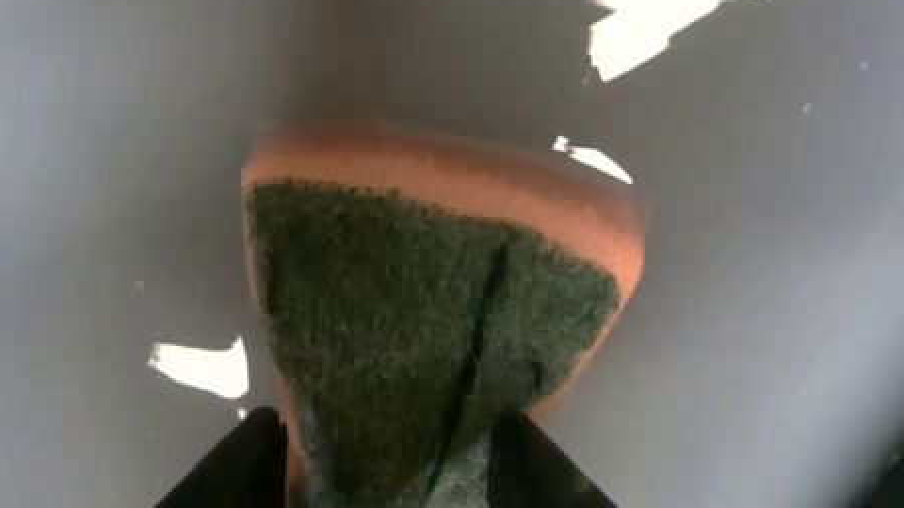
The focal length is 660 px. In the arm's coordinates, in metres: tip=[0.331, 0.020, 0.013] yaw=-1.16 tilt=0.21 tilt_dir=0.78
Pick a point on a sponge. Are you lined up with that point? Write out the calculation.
Sponge: pixel (447, 258)
Spot straight below the gripper: (382, 442)
Error right in the picture ≈ 0.009 m
Error up in the picture ≈ 0.032 m
Picture right, in the arm's axes = (cos(yaw), sin(yaw)) = (cos(-1.16), sin(-1.16)) = (0.399, -0.917)
Picture up, in the arm's axes = (-sin(yaw), cos(yaw)) = (0.917, 0.399)
Move = error right * picture right + error up * picture up = 0.009 * (0.399, -0.917) + 0.032 * (0.917, 0.399) = (0.033, 0.005) m
Target = tip + move = (0.331, 0.020) + (0.033, 0.005) = (0.364, 0.025) m
Distance to move = sqrt(0.033^2 + 0.005^2) = 0.033 m
Lined up (within 0.02 m)? 0.033 >= 0.02, so no
